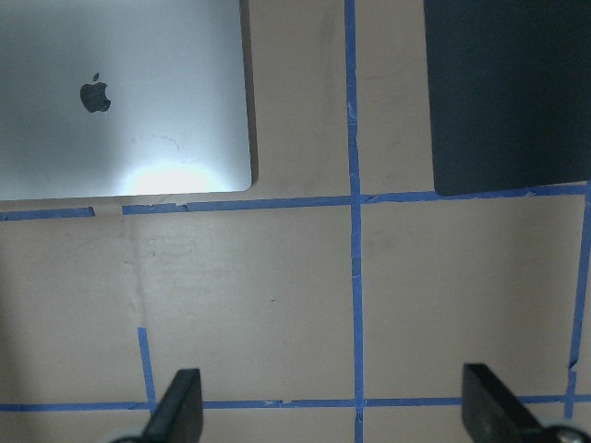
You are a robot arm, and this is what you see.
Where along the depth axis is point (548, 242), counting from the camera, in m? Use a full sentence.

In camera coordinates, point (548, 242) has a depth of 0.448 metres.

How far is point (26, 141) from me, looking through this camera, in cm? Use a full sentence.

The estimated depth of point (26, 141) from the camera is 44.4 centimetres.

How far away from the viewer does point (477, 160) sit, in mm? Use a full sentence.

In this image, the depth of point (477, 160) is roughly 432 millimetres.

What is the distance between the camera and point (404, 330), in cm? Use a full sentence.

The camera sees point (404, 330) at a depth of 47.7 centimetres.

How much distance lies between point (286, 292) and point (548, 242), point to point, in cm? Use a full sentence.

The real-world distance between point (286, 292) and point (548, 242) is approximately 28.0 centimetres.

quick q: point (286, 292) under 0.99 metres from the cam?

yep

